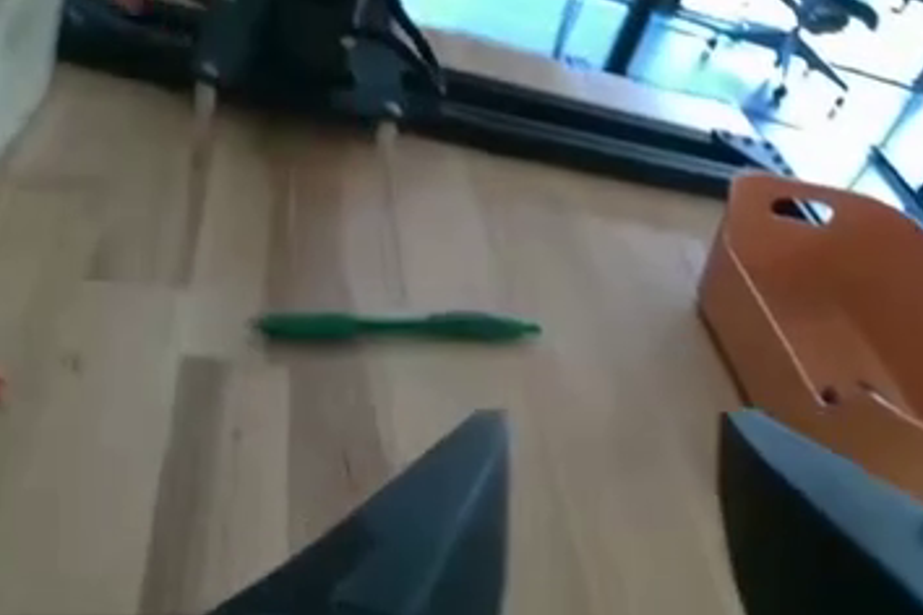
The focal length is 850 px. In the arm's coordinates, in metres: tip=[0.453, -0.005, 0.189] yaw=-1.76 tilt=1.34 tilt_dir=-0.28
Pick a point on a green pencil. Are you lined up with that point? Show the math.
Green pencil: pixel (400, 329)
Spot straight below the gripper: below the picture
Offset right in the picture ≈ -0.021 m
Offset up in the picture ≈ 0.241 m
Picture right, in the arm's axes = (cos(yaw), sin(yaw)) = (cos(-1.76), sin(-1.76)) = (-0.188, -0.982)
Picture up, in the arm's axes = (-sin(yaw), cos(yaw)) = (0.982, -0.188)
Move = offset right × picture right + offset up × picture up = -0.021 × (-0.188, -0.982) + 0.241 × (0.982, -0.188) = (0.241, -0.025) m
New position = tip + move = (0.453, -0.005) + (0.241, -0.025) = (0.694, -0.030) m
Distance to move = √(0.241² + (-0.025)²) = 0.242 m
Lined up (within 0.02 m)? 0.242 ≥ 0.02, so no
